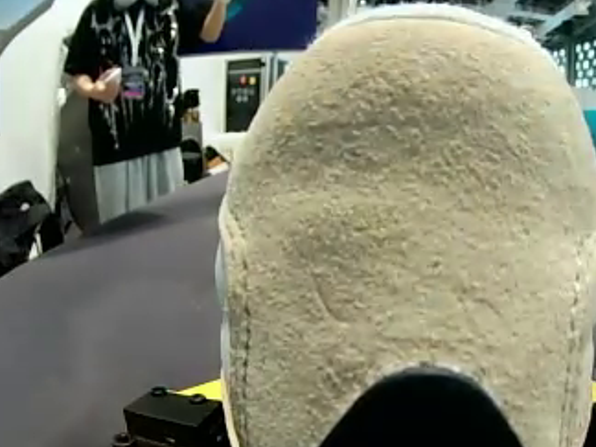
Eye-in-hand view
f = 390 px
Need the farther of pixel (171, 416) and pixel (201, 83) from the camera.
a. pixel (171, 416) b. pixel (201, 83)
b. pixel (201, 83)
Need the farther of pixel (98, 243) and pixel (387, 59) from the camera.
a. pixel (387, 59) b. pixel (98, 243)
b. pixel (98, 243)
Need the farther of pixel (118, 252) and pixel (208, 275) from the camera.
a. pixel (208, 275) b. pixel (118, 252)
b. pixel (118, 252)
